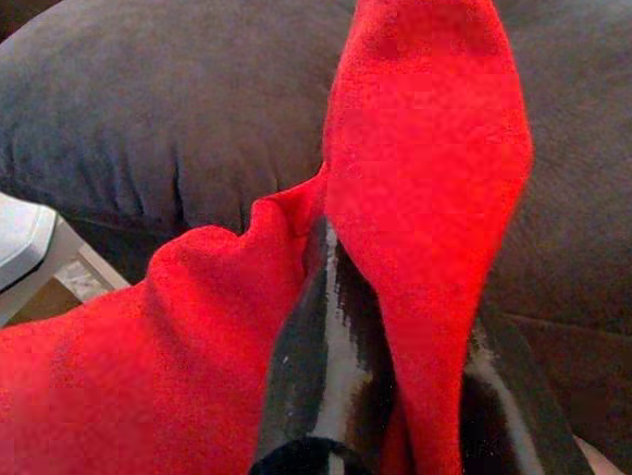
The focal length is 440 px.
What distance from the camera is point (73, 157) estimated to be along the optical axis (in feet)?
0.771

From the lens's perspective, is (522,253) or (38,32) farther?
(38,32)

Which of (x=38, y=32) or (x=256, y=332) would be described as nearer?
(x=256, y=332)

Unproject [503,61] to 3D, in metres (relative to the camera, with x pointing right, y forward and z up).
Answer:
(0.029, 0.067, 0.028)

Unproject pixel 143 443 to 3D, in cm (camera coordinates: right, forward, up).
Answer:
(-3.5, 8.9, -4.1)

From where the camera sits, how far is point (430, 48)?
0.069m

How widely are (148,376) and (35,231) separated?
56.2cm

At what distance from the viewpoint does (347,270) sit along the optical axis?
63mm

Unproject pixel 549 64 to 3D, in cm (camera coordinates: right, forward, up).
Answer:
(13.9, 25.1, 10.3)

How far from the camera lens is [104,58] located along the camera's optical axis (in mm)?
240

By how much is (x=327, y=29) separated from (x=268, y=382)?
300 mm

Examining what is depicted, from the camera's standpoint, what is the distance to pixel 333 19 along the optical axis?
1.042ft

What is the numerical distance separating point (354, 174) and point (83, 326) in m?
0.082

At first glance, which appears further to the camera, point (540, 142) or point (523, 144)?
point (540, 142)

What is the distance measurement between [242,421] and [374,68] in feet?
0.226

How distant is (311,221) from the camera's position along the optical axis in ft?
0.333

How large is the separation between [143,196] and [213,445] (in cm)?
17.6

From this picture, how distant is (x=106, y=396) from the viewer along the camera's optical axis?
0.095 metres

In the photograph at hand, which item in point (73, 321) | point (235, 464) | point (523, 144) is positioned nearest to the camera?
point (523, 144)

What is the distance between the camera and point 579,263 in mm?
175

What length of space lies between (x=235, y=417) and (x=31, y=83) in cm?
24.2

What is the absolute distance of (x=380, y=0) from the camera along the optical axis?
0.228 ft

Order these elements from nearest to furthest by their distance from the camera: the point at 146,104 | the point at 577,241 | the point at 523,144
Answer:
1. the point at 523,144
2. the point at 577,241
3. the point at 146,104
